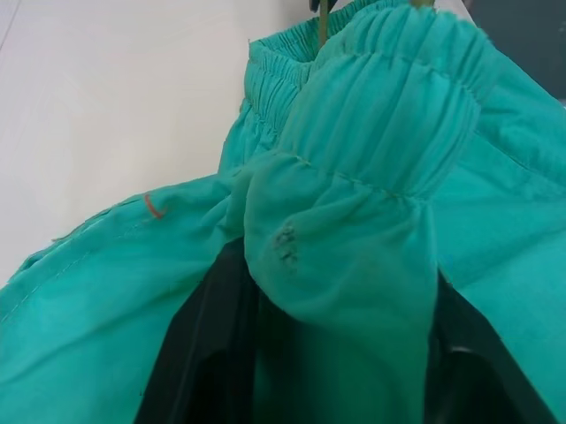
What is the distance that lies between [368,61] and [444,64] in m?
0.01

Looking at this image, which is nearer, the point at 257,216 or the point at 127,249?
the point at 257,216

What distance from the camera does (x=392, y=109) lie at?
6.7 centimetres

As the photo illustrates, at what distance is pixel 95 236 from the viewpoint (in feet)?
0.33

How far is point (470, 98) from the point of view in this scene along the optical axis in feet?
0.22

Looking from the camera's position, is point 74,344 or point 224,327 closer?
point 224,327

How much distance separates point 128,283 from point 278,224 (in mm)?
49

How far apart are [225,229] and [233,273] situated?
31 mm

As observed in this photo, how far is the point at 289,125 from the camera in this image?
78 millimetres

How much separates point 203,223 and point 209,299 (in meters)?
0.04

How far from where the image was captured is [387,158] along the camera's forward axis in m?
0.07

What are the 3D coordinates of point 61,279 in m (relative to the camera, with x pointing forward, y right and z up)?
(0.097, -0.063, -0.019)

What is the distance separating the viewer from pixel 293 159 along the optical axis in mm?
73

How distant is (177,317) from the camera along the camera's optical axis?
6.4 cm

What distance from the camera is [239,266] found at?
6.8cm

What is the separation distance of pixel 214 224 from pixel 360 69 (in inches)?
2.23

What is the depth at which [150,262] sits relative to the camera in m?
0.10

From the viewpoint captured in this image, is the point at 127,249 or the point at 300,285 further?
the point at 127,249

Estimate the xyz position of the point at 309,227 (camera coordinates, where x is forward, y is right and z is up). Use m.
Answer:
(0.067, 0.005, -0.003)

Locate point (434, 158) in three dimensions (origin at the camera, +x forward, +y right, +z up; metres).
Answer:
(0.067, 0.029, 0.011)
